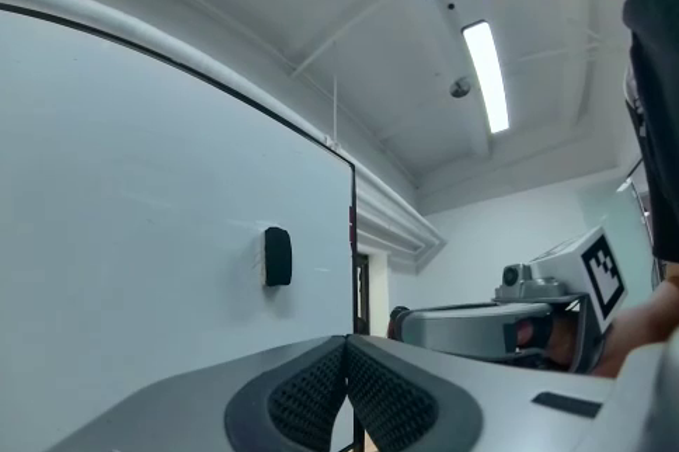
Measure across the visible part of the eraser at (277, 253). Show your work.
Physical size ≈ 11.6 cm
Opposite edges: (277, 228), (277, 285)
Apparent size = 285 − 228 = 57 px
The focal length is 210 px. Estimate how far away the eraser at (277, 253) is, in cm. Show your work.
Distance = focal length × physical size / apparent size = 210 × 11.6 / 57 = 42.7 cm
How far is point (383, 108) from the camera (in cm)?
230.4
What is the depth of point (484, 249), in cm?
265.2
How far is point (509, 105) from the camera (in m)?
2.15
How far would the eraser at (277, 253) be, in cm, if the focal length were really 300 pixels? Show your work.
Distance = focal length × physical size / apparent size = 300 × 11.6 / 57 = 61.1 cm
